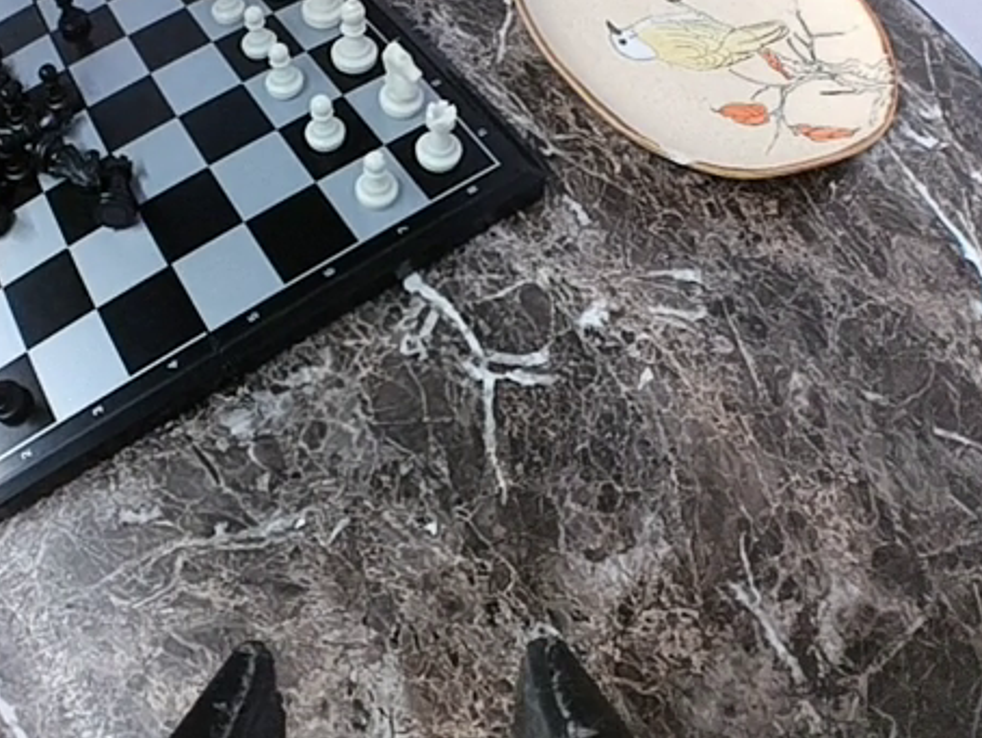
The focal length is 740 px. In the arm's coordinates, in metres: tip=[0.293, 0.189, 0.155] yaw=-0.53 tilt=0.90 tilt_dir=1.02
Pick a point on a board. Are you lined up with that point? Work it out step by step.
Board: pixel (191, 275)
Where the gripper would land if lowered straight down: (395, 654)
Offset right in the image ≈ -0.074 m
Offset up in the image ≈ 0.130 m
Image right, in the arm's axes = (cos(yaw), sin(yaw)) = (cos(-0.53), sin(-0.53)) = (0.863, -0.506)
Image up, in the arm's axes = (-sin(yaw), cos(yaw)) = (0.506, 0.863)
Move = offset right × image right + offset up × image up = -0.074 × (0.863, -0.506) + 0.130 × (0.506, 0.863) = (0.002, 0.150) m
Goal = tip + move = (0.293, 0.189) + (0.002, 0.150) = (0.295, 0.339) m
Length of the move = √(0.002² + 0.150²) = 0.150 m
Lined up (within 0.02 m)? 0.150 ≥ 0.02, so no
